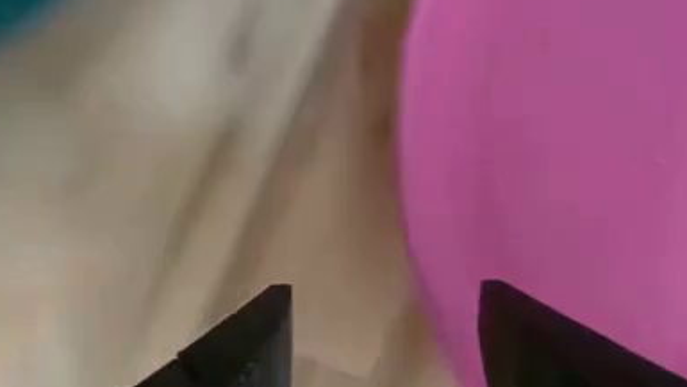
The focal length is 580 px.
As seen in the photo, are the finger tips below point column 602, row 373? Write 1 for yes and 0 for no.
0
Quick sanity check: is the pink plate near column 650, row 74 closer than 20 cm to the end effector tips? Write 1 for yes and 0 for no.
1
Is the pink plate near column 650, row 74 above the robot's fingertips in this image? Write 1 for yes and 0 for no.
1
